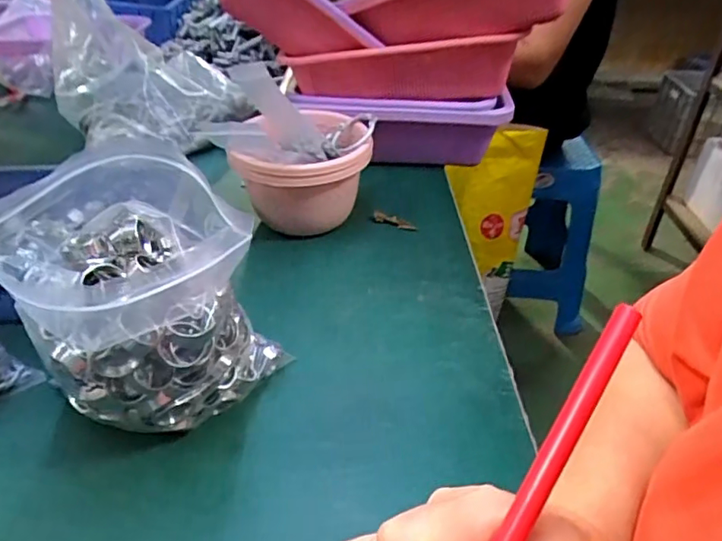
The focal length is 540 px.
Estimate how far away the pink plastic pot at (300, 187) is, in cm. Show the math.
Edges: (252, 205), (372, 139)
Physical size: about 14.4 cm
Apparent size = sqrt((372 - 252)^2 + (205 - 139)^2) = 137 px
Distance = focal length * physical size / apparent size = 540 * 14.4 / 137 = 56.8 cm
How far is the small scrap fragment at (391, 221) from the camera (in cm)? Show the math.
Edges: (372, 215), (417, 228)
Physical size: about 5.2 cm
Apparent size = sqrt((417 - 372)^2 + (228 - 215)^2) = 47 px
Distance = focal length * physical size / apparent size = 540 * 5.2 / 47 = 59.7 cm
